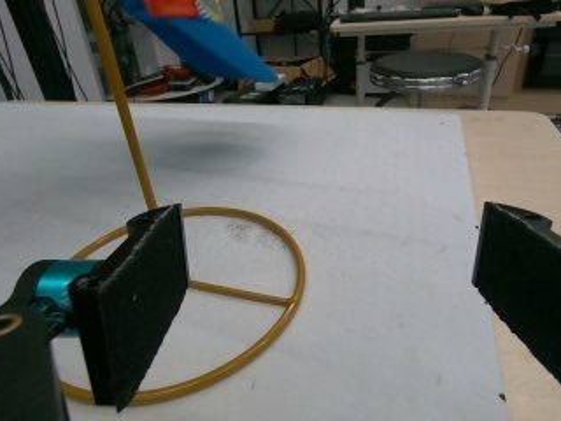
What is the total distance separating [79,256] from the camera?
0.260 m

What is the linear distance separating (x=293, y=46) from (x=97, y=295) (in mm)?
3379

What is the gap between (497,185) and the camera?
0.339m

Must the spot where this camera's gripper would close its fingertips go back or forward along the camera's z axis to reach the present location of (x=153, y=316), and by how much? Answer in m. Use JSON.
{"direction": "back", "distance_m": 0.032}

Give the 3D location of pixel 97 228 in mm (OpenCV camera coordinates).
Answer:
(-139, 14, 294)

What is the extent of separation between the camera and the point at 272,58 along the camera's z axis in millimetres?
3073

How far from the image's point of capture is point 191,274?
0.781ft

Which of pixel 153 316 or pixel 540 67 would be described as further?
pixel 540 67

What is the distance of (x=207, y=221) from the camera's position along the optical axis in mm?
288

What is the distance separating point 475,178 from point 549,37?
241.7cm

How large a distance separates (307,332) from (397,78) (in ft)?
3.176

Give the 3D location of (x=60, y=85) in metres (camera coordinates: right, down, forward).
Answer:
(-0.847, -0.484, 1.481)

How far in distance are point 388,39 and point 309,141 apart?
2.514m

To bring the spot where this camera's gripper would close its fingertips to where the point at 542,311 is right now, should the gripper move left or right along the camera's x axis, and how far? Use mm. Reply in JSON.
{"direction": "right", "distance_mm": 43}

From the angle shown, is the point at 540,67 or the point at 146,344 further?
the point at 540,67

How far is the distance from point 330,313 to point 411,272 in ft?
0.187

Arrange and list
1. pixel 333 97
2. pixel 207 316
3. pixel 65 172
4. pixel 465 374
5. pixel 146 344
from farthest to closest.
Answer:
pixel 333 97, pixel 65 172, pixel 207 316, pixel 465 374, pixel 146 344

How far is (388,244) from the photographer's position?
0.245 m

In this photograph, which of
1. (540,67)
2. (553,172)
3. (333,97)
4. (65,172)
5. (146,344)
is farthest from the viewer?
(333,97)

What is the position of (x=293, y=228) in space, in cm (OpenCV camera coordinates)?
(1.0, 1.3, 27.1)

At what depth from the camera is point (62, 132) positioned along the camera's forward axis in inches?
20.41

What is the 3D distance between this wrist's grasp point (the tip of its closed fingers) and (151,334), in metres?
0.054

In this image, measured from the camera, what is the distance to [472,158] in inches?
15.36

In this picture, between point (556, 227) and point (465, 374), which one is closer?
point (465, 374)

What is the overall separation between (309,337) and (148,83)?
2.811m

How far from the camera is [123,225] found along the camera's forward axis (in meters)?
0.295

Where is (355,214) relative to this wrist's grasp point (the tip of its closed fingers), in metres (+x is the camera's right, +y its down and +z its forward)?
(0.043, -0.003, 0.168)
